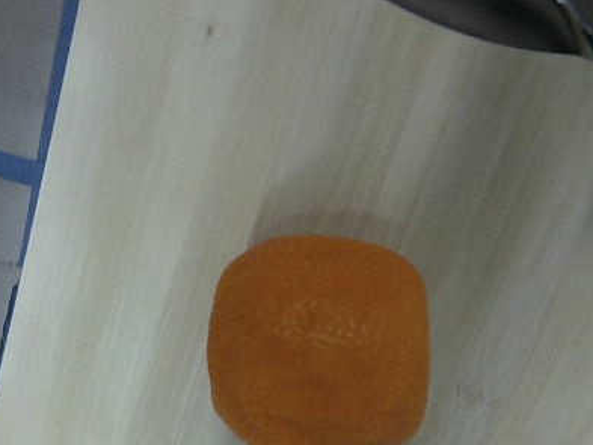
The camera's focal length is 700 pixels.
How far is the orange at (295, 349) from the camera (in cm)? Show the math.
Physical size ≈ 6.4 cm
Opposite edges: (207, 349), (429, 349)
Apparent size = 429 − 207 = 222 px
Distance from the camera = focal length × physical size / apparent size = 700 × 6.4 / 222 = 20.2 cm
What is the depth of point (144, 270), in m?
0.240
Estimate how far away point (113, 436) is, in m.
0.262
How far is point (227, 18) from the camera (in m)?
0.213
